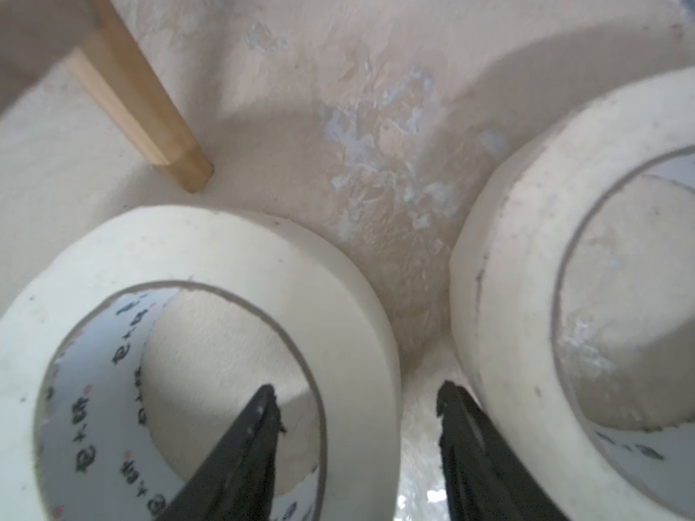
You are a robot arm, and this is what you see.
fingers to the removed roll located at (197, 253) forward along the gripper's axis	0.5 inches.
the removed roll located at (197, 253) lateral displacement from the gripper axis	Left: 1.7 inches.
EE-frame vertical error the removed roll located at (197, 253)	Up: 1.6 inches.
